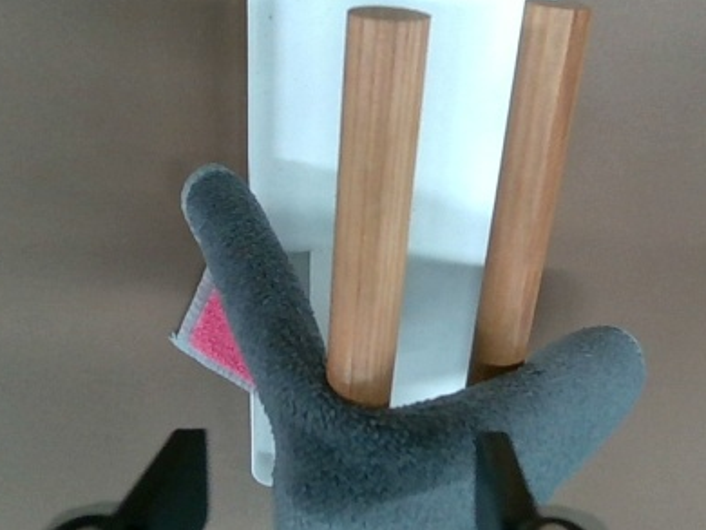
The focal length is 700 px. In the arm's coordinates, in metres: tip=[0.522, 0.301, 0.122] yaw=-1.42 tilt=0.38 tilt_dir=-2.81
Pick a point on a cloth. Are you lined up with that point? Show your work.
Cloth: pixel (417, 462)
Where the gripper would land: (342, 462)
Gap right in the picture: about 0.016 m
Gap up in the picture: about 0.009 m
Picture right, in the arm's axes = (cos(yaw), sin(yaw)) = (cos(-1.42), sin(-1.42)) = (0.150, -0.989)
Picture up, in the arm's axes = (-sin(yaw), cos(yaw)) = (0.989, 0.150)
Move = gap right * picture right + gap up * picture up = 0.016 * (0.150, -0.989) + 0.009 * (0.989, 0.150) = (0.011, -0.014) m
Goal = tip + move = (0.522, 0.301) + (0.011, -0.014) = (0.533, 0.287) m
Length of the move = sqrt(0.011^2 + (-0.014)^2) = 0.018 m
Lined up (within 0.02 m)? 0.018 < 0.02, so yes
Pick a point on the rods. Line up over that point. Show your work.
Rods: pixel (381, 190)
Where the gripper would land: (342, 462)
Gap right in the picture: about 0.010 m
Gap up in the picture: about 0.072 m
Picture right, in the arm's axes = (cos(yaw), sin(yaw)) = (cos(-1.42), sin(-1.42)) = (0.150, -0.989)
Picture up, in the arm's axes = (-sin(yaw), cos(yaw)) = (0.989, 0.150)
Move = gap right * picture right + gap up * picture up = 0.010 * (0.150, -0.989) + 0.072 * (0.989, 0.150) = (0.073, 0.001) m
Goal = tip + move = (0.522, 0.301) + (0.073, 0.001) = (0.595, 0.302) m
Length of the move = sqrt(0.073^2 + 0.001^2) = 0.073 m
Already lined up (within 0.02 m)? 0.073 >= 0.02, so no
